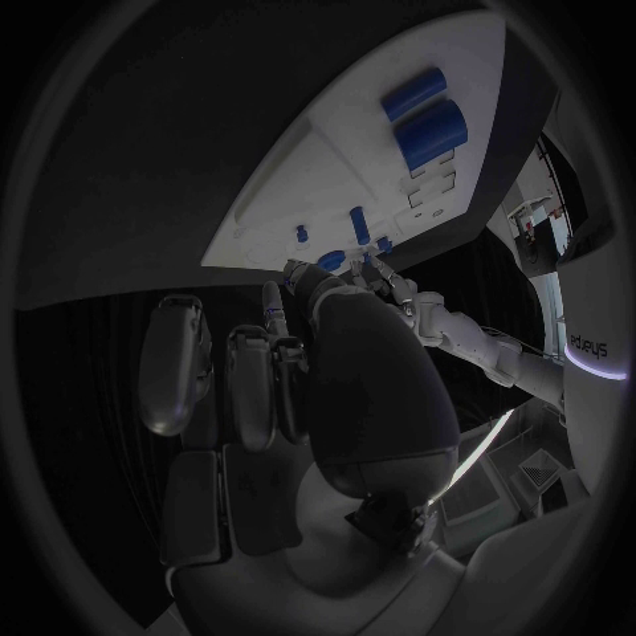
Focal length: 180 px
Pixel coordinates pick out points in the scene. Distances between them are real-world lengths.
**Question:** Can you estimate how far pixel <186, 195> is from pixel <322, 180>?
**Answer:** approximately 124 mm

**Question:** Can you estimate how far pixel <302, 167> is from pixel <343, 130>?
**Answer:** approximately 41 mm

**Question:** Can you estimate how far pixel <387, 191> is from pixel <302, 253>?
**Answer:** approximately 163 mm

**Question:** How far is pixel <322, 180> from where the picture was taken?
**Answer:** approximately 142 mm

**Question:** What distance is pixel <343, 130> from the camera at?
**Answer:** approximately 110 mm

